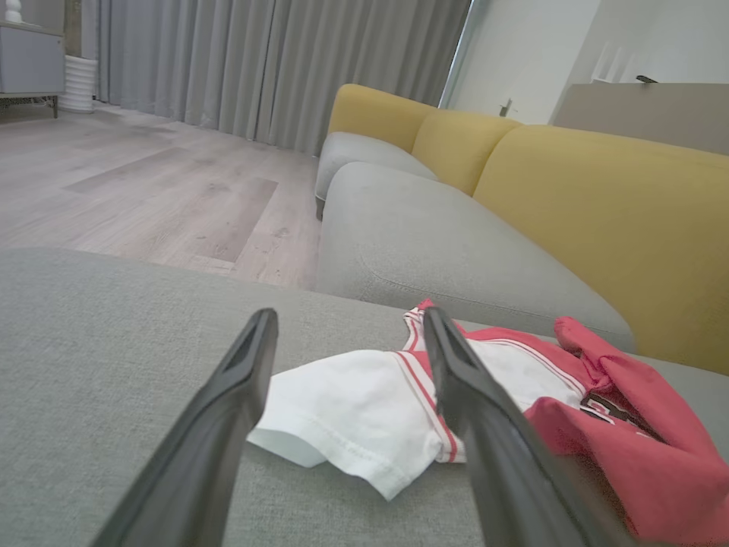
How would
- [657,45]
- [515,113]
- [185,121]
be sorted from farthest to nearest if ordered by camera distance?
[185,121] > [515,113] > [657,45]

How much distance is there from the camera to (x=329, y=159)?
1.764m

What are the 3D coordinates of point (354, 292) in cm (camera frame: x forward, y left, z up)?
(60.3, 1.7, -3.2)

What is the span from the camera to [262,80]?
317.6cm

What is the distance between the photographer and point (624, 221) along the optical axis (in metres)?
0.842

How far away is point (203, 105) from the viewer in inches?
125.72

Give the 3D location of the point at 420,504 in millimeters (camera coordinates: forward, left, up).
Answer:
(194, -30, -124)

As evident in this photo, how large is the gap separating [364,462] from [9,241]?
123.6 cm

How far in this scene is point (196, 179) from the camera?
1859mm

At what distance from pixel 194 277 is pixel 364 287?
296mm

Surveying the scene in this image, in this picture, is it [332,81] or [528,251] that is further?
[332,81]

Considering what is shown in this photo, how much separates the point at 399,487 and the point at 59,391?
19.9 centimetres

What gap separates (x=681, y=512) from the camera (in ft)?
0.633

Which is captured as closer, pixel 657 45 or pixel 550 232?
pixel 550 232

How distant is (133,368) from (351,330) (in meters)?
0.173

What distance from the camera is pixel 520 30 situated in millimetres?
2192

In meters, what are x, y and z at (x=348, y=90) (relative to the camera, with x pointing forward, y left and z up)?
(2.617, 0.114, 1.275)

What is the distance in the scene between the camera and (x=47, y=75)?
2008mm

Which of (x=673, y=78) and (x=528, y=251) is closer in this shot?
(x=528, y=251)

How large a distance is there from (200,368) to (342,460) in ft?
0.394

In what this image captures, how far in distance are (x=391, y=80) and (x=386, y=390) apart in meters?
3.540

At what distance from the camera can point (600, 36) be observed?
161.0 cm

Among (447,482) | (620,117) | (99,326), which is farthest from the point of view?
(620,117)
